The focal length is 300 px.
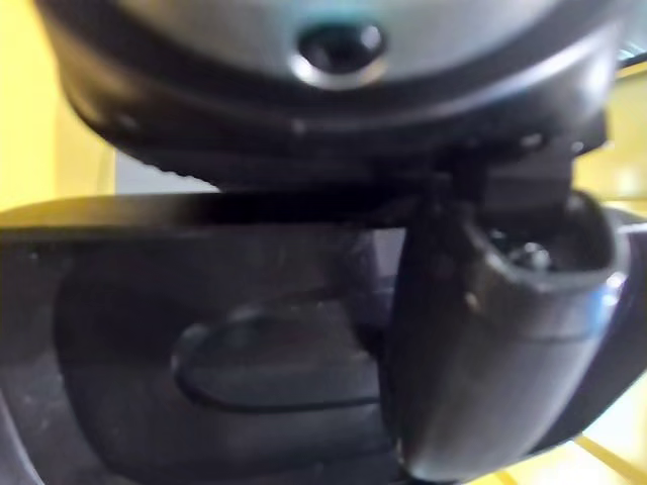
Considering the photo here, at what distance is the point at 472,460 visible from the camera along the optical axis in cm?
7.0

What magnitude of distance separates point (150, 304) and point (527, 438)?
97 mm

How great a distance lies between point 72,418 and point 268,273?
73 millimetres

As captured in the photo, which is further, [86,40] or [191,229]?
[191,229]

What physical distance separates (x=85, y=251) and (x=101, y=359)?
3.2 cm

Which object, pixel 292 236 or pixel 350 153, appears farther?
pixel 292 236

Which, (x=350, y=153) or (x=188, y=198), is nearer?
(x=350, y=153)

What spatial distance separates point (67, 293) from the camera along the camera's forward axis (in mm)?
81

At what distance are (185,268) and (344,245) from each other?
1.75 inches

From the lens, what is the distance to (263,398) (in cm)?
10.3

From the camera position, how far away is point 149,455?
0.100 meters

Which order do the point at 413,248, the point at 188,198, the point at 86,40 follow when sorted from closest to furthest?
the point at 86,40 < the point at 413,248 < the point at 188,198

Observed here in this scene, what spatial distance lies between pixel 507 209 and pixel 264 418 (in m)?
0.098

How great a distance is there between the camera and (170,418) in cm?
9.6

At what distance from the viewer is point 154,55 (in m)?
0.040

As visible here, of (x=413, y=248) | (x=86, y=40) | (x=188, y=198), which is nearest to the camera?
(x=86, y=40)

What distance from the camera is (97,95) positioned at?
46 mm

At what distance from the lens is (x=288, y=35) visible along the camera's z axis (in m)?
0.040

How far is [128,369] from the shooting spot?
8.9 cm

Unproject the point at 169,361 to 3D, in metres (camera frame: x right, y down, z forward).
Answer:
(-0.050, 0.031, 0.091)

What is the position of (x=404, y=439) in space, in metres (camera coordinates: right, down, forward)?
(0.018, 0.049, 0.081)

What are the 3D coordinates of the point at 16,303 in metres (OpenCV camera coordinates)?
(-0.084, 0.012, 0.078)

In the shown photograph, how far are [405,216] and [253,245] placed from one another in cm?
4.1
